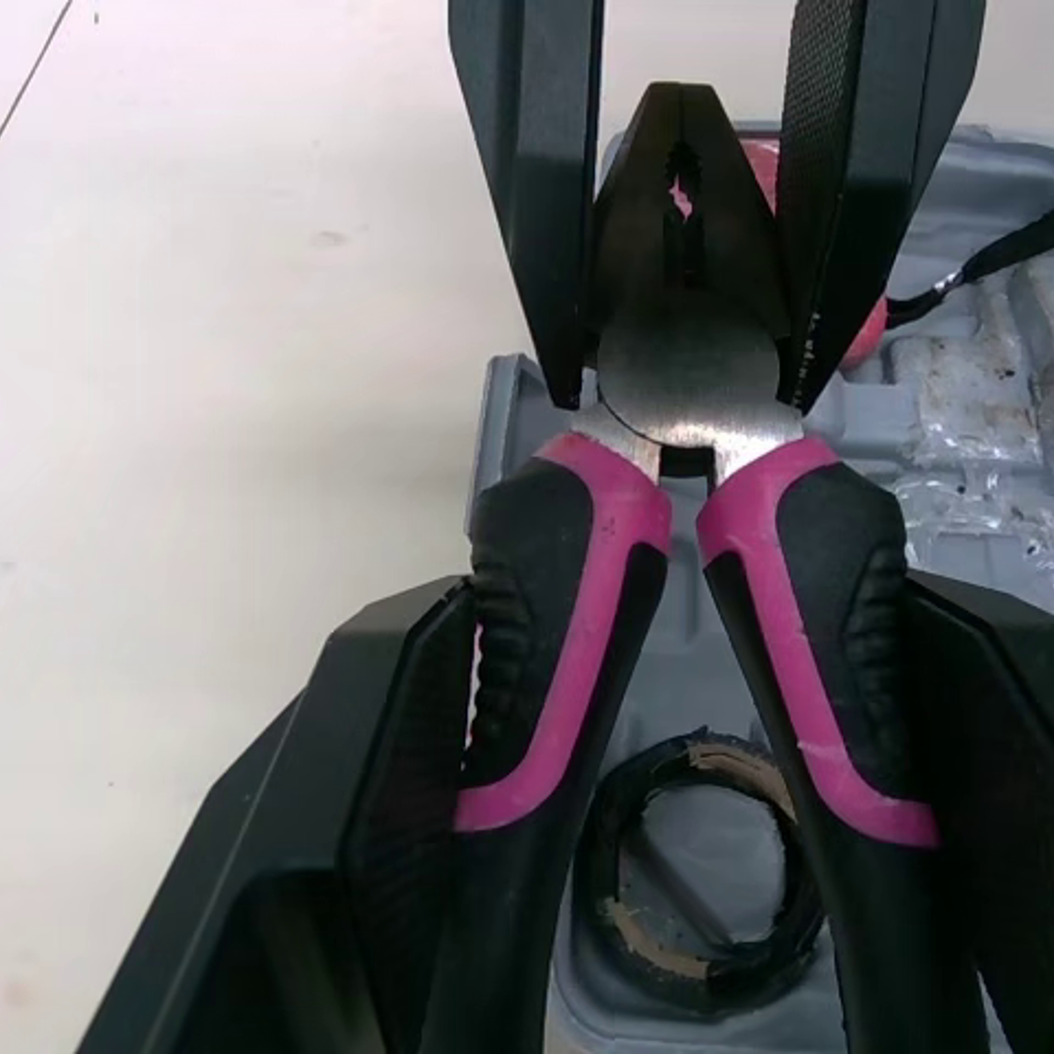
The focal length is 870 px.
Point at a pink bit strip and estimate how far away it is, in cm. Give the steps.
Position in the image: (738, 514)
Edges: (758, 460), (856, 829)
Apparent span = √((856 − 758)² + (829 − 460)²) = 382 px
Actual span ≈ 3.7 cm
Distance from the camera = focal length × actual span / apparent span = 870 × 3.7 / 382 = 8.4 cm
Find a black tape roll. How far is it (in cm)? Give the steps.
Position in the image: (749, 971)
Edges: (651, 746), (731, 1011)
Apparent span = √((731 − 651)² + (1011 − 746)²) = 277 px
Actual span ≈ 4.6 cm
Distance from the camera = focal length × actual span / apparent span = 870 × 4.6 / 277 = 14.4 cm
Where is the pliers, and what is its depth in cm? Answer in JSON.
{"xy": [802, 539], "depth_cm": 8.4}
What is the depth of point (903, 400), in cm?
19.5
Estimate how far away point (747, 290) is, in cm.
10.3
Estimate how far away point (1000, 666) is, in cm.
7.1
